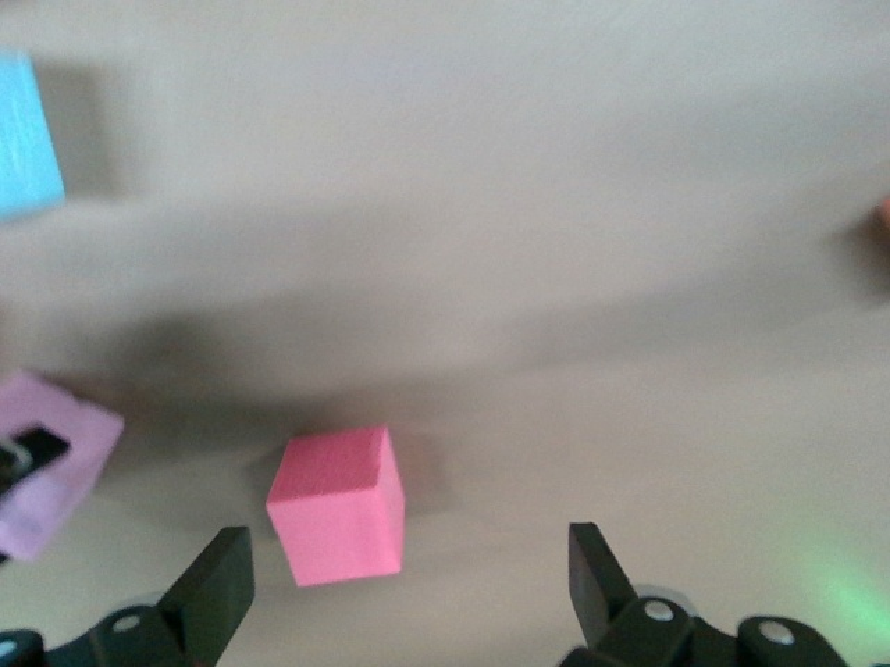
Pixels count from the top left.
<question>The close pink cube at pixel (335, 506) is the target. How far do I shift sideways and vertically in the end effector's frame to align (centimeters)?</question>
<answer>left 4.6 cm; down 4.0 cm</answer>
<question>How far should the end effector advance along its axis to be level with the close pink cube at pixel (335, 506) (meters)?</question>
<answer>approx. 0.107 m</answer>
